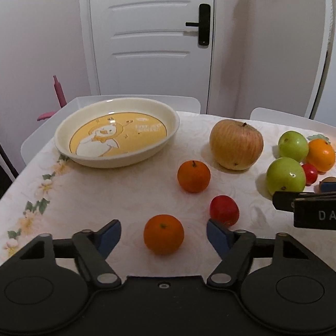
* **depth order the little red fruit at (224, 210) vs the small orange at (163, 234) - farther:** The little red fruit.
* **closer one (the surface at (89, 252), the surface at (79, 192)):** The surface at (89, 252).
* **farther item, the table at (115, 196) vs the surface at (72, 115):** The surface at (72, 115).
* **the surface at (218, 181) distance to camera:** 24 cm.
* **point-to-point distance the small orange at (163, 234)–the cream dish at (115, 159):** 11 cm.
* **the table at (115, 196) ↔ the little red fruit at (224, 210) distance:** 12 cm.
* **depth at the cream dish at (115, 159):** 22 cm.
